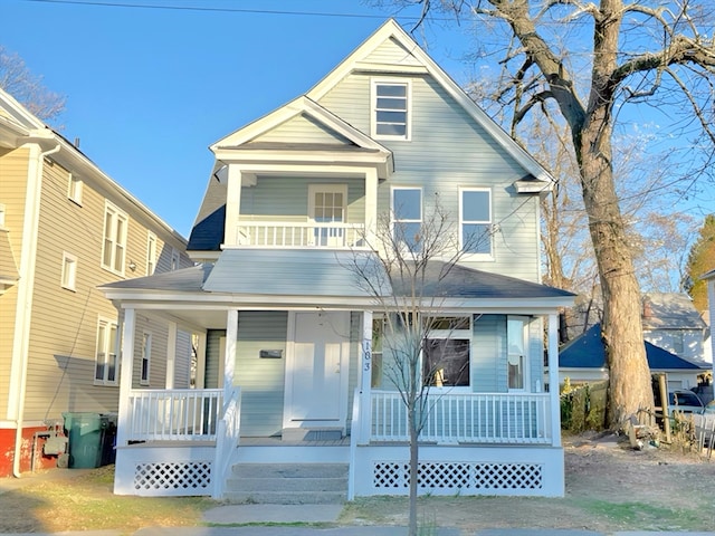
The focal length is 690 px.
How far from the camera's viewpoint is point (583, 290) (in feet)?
123

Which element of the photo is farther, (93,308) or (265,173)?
(93,308)

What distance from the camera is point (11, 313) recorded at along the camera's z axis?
514 inches

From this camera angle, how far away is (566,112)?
1762 cm

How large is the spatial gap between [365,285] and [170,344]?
499cm

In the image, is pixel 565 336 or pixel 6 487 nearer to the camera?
pixel 6 487

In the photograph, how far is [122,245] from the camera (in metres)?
18.4

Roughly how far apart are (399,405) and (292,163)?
475 cm

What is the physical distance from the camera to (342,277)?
39.3 feet

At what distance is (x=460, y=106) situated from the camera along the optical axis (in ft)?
48.7

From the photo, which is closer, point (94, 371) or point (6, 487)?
point (6, 487)

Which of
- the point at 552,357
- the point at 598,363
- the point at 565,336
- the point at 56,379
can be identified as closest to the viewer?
the point at 552,357

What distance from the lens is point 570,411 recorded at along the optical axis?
70.4 ft

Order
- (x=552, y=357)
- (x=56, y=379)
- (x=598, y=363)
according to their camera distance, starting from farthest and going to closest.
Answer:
(x=598, y=363), (x=56, y=379), (x=552, y=357)

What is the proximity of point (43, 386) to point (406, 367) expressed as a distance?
7298 millimetres

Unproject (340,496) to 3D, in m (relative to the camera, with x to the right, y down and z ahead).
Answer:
(-0.26, 3.41, 10.35)

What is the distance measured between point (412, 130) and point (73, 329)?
8.71 meters

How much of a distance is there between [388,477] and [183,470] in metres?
3.20

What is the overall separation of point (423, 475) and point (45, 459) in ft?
25.5

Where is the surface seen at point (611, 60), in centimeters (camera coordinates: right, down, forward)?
(573, -467, 1562)

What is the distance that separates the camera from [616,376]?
15.9m

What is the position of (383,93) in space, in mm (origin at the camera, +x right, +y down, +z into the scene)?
(572, -3808, 15102)

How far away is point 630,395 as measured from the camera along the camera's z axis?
15562 mm
